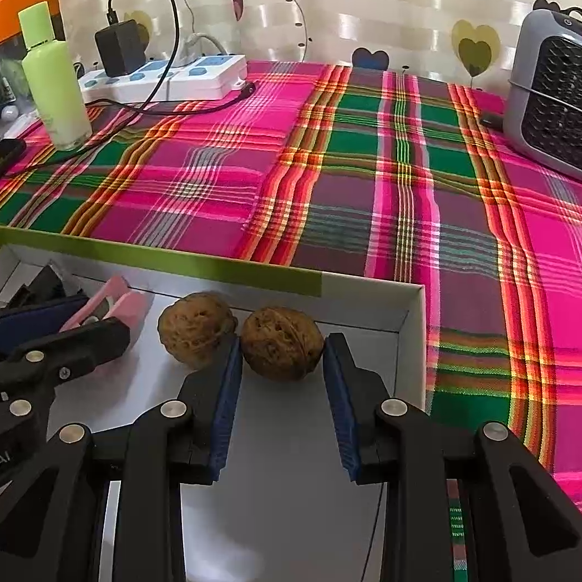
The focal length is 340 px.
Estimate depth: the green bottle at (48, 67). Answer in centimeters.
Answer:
21.6cm, roughly.
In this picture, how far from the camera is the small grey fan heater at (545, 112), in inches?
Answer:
It's roughly 7.2in from the lens.
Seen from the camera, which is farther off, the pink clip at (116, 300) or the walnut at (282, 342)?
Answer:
The more distant is the pink clip.
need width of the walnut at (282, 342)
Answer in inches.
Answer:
I'd say 1.1in.
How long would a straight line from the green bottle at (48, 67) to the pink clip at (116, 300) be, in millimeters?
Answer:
I'd say 238mm.
